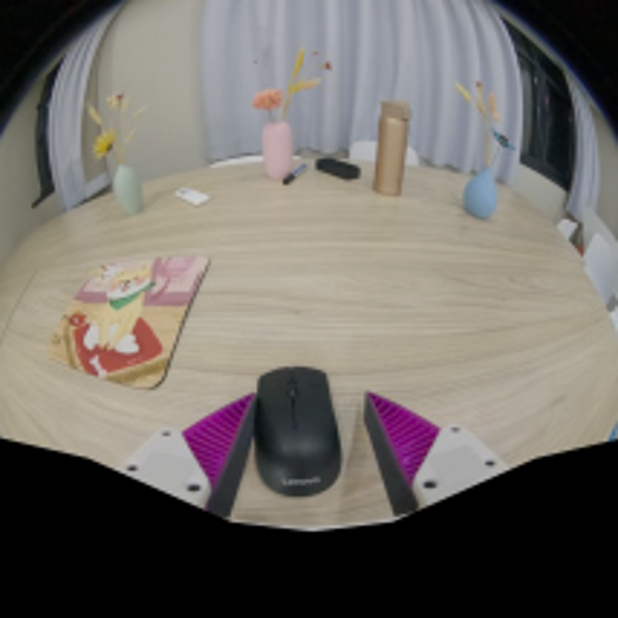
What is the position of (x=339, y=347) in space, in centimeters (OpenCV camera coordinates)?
(2.9, 3.7, 23.8)

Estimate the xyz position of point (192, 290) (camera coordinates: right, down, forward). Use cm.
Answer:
(-14.4, -2.3, 28.8)

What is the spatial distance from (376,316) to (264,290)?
0.430ft

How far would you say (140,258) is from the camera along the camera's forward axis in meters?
0.35

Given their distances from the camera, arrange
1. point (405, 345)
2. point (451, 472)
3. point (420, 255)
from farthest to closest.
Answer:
point (420, 255) → point (405, 345) → point (451, 472)

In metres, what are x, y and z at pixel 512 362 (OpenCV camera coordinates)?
(0.234, 0.064, 0.214)

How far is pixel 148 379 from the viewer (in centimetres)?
20.4

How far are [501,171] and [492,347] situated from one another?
1493 millimetres

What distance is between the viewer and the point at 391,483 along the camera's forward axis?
84mm

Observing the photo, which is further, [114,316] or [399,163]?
[399,163]

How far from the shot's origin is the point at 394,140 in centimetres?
39.9

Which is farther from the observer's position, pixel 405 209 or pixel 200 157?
pixel 200 157

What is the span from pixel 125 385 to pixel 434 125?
1411mm

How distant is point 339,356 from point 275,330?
6.8cm

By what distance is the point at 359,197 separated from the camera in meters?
0.48

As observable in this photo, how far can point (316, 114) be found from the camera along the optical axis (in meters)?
0.86

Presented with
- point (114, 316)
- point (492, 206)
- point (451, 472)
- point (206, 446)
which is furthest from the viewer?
point (492, 206)

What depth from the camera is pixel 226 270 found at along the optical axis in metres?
0.32

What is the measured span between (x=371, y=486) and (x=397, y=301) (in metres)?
0.20

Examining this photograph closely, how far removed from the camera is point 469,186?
1.398ft

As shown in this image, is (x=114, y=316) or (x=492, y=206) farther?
(x=492, y=206)

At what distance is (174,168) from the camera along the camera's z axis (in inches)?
39.89

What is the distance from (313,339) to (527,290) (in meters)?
0.36
